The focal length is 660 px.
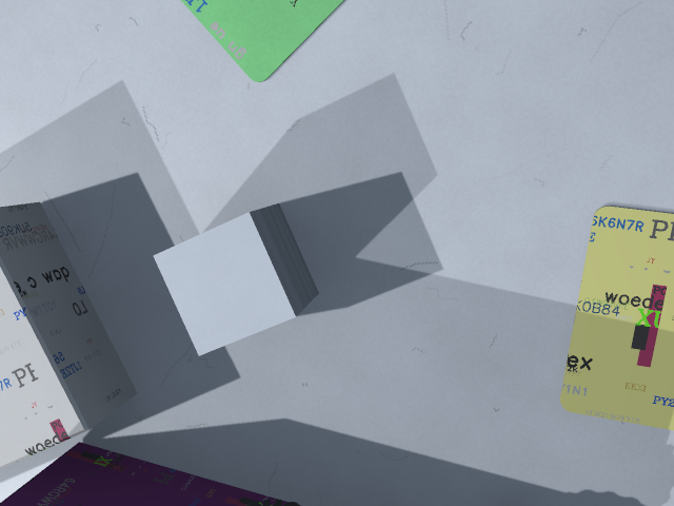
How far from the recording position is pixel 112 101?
18.4 cm

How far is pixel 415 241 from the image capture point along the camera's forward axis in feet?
0.573

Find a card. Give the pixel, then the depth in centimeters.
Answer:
[670,325], 16.6 centimeters

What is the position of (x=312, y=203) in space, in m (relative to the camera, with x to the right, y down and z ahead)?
(-0.007, -0.013, 0.178)

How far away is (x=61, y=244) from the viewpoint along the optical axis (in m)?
0.193

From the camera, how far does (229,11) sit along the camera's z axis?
0.173m

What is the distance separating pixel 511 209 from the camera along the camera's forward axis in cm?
16.9

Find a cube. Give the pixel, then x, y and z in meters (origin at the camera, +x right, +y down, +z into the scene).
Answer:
(237, 278), at (-0.024, 0.006, 0.156)

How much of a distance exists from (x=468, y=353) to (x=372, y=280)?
3.2 centimetres

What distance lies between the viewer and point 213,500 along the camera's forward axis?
0.185 metres

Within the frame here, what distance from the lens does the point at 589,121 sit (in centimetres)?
16.3

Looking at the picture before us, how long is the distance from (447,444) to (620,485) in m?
0.045

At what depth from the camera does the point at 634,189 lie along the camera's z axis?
0.163 meters

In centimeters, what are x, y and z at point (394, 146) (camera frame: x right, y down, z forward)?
(1.5, -2.8, 17.2)

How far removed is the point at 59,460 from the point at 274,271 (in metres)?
0.093

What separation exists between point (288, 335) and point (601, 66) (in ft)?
0.347

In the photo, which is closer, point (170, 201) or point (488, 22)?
point (488, 22)
